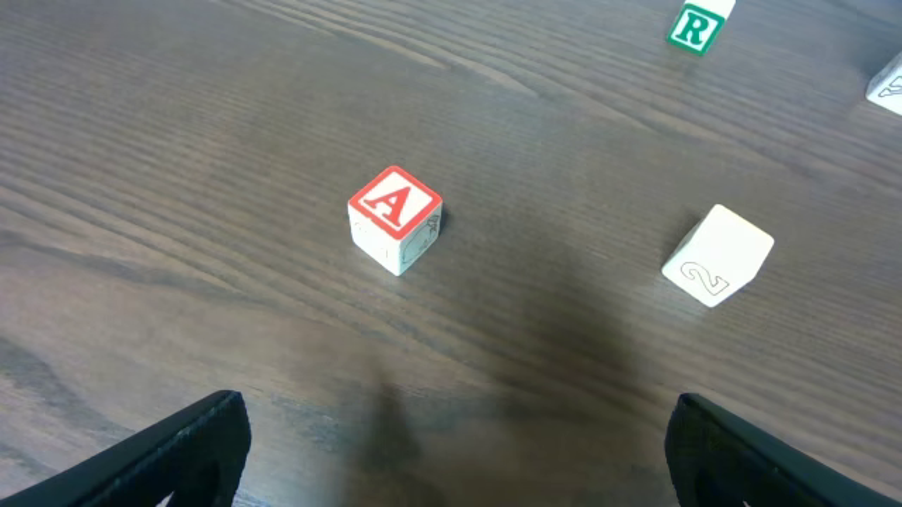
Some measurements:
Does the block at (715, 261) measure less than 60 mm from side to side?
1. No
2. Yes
2

